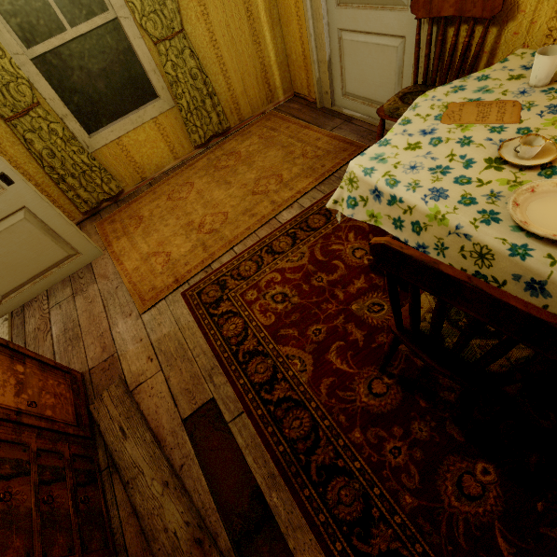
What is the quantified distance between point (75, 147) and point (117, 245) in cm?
104

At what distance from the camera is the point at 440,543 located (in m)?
1.26

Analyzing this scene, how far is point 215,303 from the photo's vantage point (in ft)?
7.48

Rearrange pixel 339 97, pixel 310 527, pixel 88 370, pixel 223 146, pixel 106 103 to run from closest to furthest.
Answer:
pixel 310 527
pixel 88 370
pixel 106 103
pixel 339 97
pixel 223 146

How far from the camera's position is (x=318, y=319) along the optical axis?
1997 mm

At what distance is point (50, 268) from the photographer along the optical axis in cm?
277

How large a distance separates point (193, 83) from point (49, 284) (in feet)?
8.33

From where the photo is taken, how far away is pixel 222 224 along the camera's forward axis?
110 inches

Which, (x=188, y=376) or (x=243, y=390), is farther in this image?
(x=188, y=376)

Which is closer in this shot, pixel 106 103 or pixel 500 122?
pixel 500 122

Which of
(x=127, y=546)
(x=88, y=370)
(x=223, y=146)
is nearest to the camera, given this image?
(x=127, y=546)

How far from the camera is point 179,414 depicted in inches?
73.0

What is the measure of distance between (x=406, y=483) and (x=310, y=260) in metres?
1.46

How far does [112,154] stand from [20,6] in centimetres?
124

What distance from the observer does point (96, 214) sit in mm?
3510

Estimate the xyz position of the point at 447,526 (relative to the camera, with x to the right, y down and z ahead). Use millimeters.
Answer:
(716, 1055, 1287)

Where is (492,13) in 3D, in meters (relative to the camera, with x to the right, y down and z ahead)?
(1.22, -1.52, 1.74)

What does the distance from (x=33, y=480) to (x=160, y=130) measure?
10.9ft

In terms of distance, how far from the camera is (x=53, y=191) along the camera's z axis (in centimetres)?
314

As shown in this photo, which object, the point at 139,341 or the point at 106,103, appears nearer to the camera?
the point at 139,341

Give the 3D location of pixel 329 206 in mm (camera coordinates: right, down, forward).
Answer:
(287, -402, 1684)

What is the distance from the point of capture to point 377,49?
2.68m

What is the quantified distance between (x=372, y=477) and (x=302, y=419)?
1.38 ft
